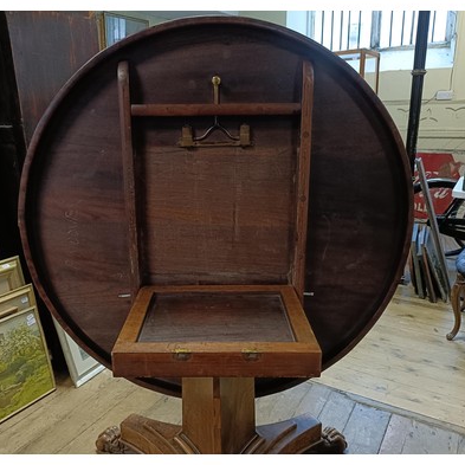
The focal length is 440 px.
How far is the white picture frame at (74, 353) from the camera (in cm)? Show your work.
Edges: (52, 317), (104, 368)
Real size: about 32.9 cm
Size in pixels = sqrt((104 - 52)^2 + (368 - 317)^2) = 73 px
Depth = focal length * real size / size in pixels = 440 * 32.9 / 73 = 198.3 cm
